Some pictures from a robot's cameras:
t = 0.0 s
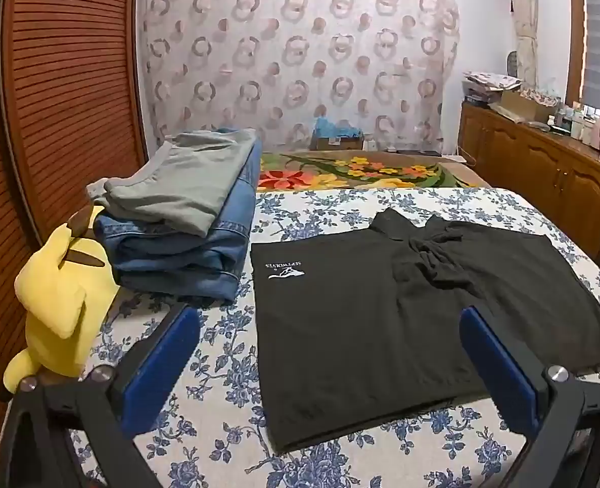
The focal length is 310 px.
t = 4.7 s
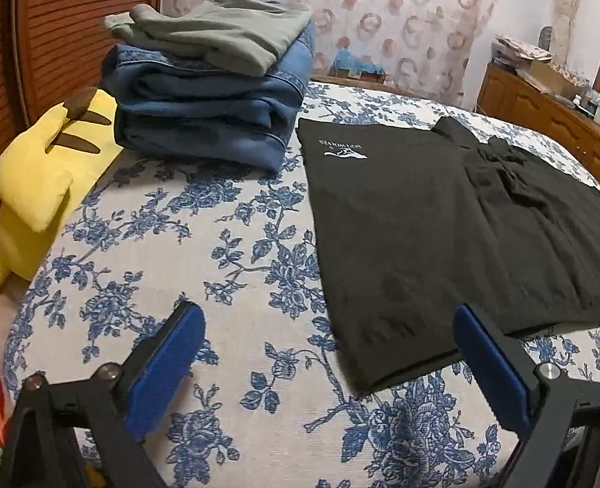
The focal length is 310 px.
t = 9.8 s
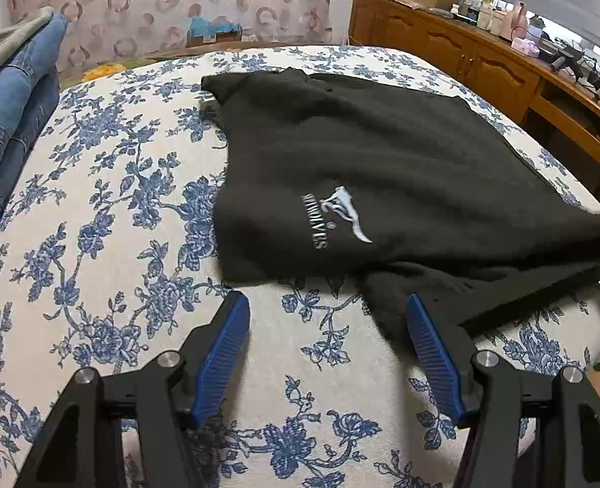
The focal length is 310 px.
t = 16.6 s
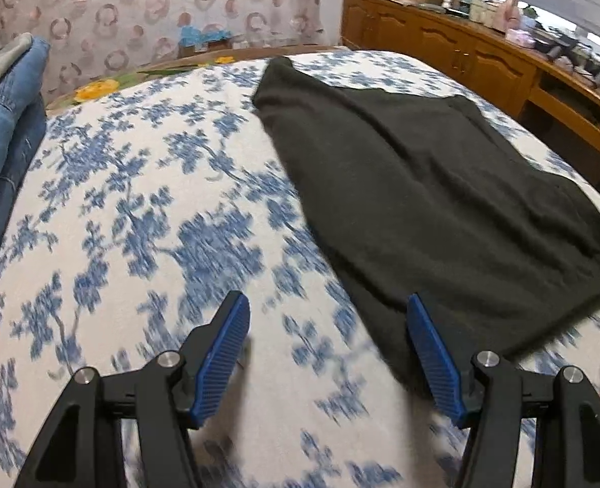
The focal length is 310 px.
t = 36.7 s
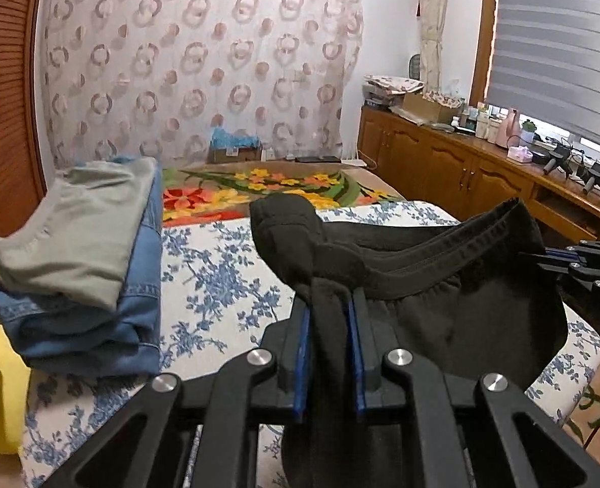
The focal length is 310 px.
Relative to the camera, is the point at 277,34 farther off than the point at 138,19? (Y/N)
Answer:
Y
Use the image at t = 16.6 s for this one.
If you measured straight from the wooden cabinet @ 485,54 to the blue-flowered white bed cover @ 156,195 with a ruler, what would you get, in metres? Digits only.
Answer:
1.428
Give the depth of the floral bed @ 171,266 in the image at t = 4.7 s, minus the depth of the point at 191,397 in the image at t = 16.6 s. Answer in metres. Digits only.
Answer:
0.093
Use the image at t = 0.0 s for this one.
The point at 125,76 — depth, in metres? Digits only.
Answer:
0.963
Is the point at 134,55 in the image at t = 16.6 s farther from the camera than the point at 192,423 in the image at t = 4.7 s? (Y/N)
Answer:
Y
